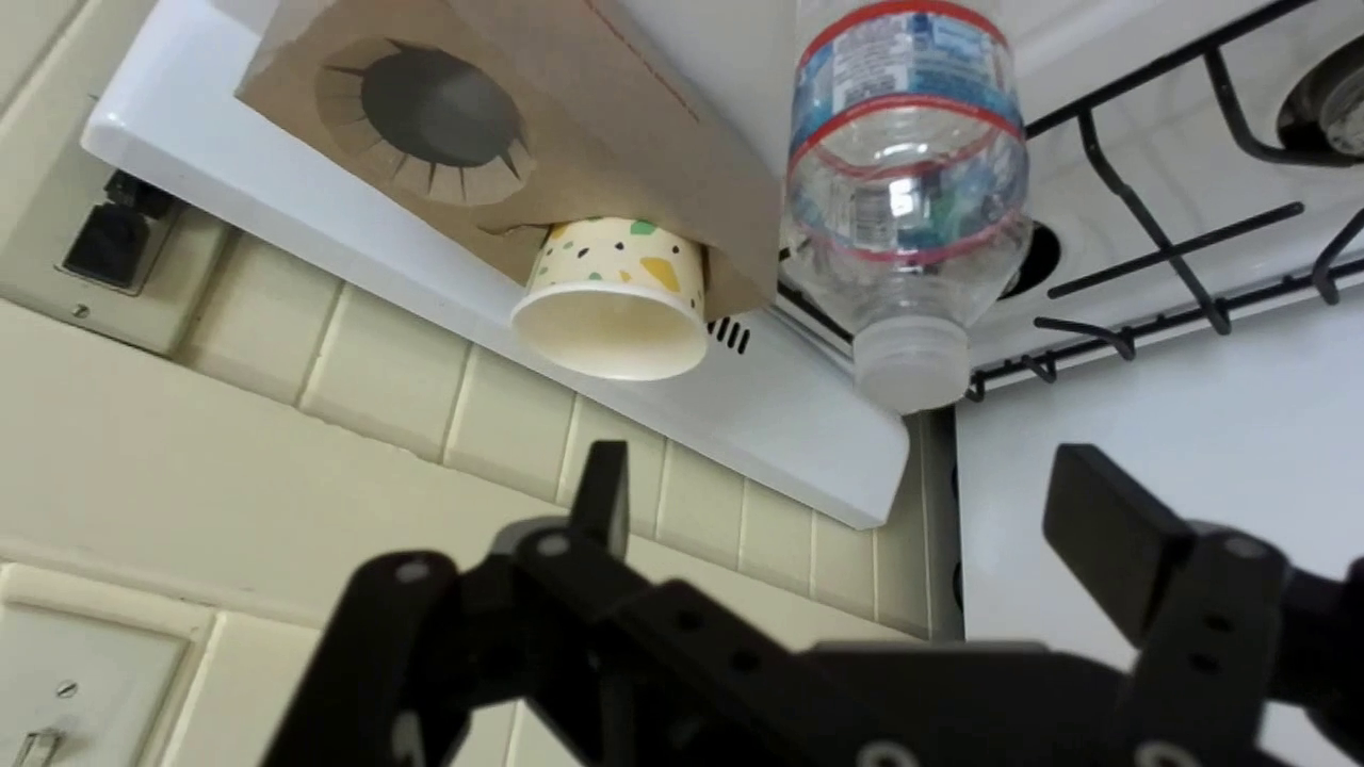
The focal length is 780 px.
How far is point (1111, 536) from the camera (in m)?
0.135
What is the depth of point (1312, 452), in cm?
51.1
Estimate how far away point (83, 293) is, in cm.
36.5
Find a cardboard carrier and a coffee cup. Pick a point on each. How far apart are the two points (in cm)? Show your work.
Cardboard carrier: at (629, 139), depth ≈ 31.4 cm
Coffee cup: at (619, 277), depth ≈ 32.3 cm
Difference across the image ≈ 5.5 cm
Depth difference = 32.3 - 31.4 = 0.9 cm
Distance = sqrt(difference across the image^2 + depth difference^2) = sqrt(5.5^2 + 0.9^2) = 5.6 cm
